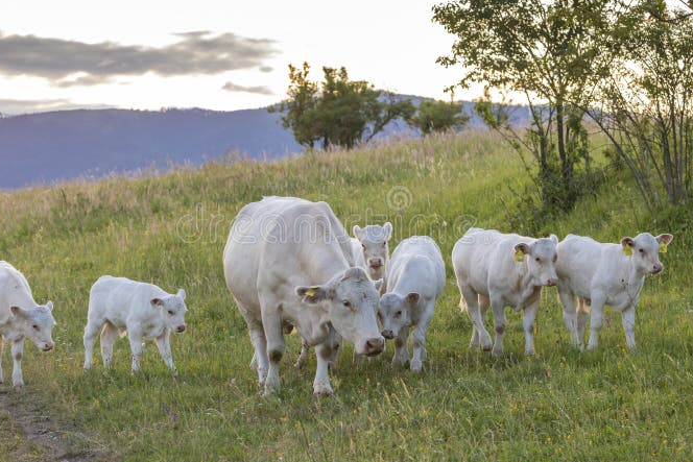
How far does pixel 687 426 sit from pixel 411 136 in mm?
25439

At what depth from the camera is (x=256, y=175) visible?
27681 millimetres

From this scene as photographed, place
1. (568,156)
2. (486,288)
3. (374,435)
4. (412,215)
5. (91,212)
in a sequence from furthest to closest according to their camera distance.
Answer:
(91,212), (412,215), (568,156), (486,288), (374,435)

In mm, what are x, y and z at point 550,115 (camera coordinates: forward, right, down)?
(16740, 4352, -2473)

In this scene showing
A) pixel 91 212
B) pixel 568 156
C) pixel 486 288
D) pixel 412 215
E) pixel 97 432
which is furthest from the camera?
pixel 91 212

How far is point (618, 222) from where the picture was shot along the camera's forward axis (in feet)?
49.8

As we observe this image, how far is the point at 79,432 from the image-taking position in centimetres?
898

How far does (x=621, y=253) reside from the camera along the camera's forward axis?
1022 centimetres

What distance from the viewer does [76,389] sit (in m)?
10.6

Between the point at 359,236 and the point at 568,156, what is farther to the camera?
the point at 568,156

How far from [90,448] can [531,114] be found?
39.6ft

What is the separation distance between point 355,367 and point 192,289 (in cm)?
737

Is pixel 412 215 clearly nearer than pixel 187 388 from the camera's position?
No

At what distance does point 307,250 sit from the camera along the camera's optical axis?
9712mm

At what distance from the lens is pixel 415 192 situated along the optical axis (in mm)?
22094

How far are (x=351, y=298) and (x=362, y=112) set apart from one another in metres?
49.0

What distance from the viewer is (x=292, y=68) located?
56.8m

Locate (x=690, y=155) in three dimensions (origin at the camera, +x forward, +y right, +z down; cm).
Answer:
(1491, 651, -142)

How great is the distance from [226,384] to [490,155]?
16.4 m

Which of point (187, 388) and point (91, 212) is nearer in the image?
point (187, 388)

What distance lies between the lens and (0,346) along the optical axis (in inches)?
463

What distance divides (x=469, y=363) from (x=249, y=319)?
10.0 ft

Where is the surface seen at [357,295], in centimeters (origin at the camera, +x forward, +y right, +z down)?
(858, 12, 71)
